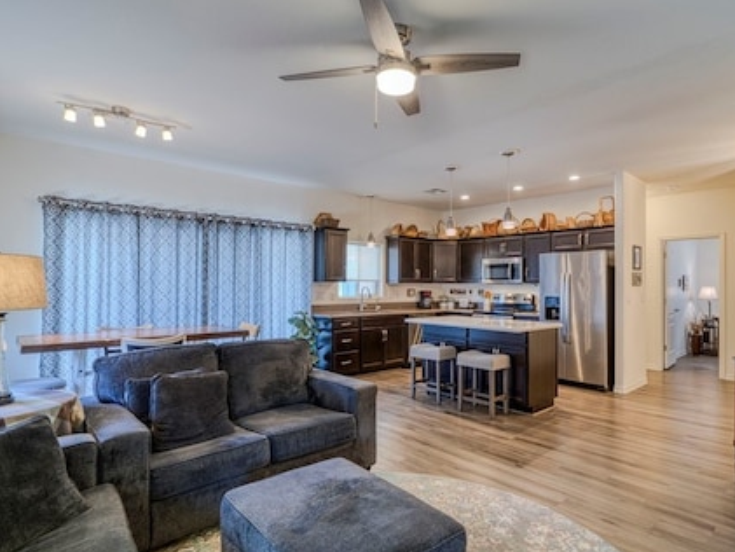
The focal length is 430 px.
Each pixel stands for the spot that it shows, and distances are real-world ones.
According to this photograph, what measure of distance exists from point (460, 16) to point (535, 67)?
2.45 ft

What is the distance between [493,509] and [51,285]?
449 centimetres

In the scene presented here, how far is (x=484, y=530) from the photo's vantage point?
7.45 feet

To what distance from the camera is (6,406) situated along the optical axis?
2.29 meters

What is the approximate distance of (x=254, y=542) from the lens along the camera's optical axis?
63.6 inches

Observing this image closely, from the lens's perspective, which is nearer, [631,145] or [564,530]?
[564,530]

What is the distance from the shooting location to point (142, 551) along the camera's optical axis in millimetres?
2241

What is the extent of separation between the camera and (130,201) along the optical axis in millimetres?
5191

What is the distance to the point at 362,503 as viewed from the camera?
67.2 inches

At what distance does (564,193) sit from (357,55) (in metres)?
4.88

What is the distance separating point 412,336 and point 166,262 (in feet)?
12.2

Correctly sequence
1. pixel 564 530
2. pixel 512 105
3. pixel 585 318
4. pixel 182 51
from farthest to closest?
pixel 585 318, pixel 512 105, pixel 182 51, pixel 564 530

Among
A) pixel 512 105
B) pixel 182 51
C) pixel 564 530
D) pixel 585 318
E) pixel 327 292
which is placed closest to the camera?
pixel 564 530

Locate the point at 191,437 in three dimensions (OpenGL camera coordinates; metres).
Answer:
(-0.96, -0.91, -2.55)

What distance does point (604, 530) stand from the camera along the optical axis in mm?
2212

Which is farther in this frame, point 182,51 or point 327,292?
point 327,292

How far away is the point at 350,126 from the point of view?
3.95m

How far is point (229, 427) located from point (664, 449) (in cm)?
328

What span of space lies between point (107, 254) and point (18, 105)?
1.59m

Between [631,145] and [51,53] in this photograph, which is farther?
[631,145]

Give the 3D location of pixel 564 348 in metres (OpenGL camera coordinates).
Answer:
(2.67, -0.97, -5.54)

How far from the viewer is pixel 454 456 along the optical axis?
3297 mm

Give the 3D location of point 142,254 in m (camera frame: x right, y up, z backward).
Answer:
(-2.43, 0.24, -5.13)
